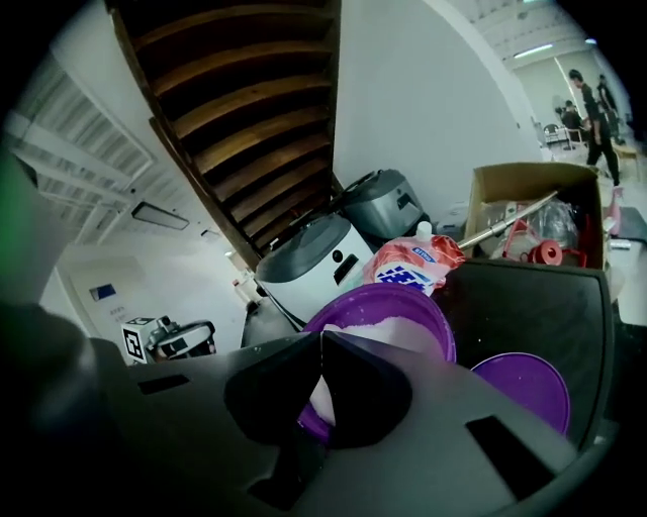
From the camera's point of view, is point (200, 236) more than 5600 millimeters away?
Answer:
no
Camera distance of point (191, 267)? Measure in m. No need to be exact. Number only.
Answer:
2.64
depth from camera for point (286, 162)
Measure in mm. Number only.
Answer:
1188
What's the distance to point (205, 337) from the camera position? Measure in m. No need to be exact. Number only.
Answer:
0.20
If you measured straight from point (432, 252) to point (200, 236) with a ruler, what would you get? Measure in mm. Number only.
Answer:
4520
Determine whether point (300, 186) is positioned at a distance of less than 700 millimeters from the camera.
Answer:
no
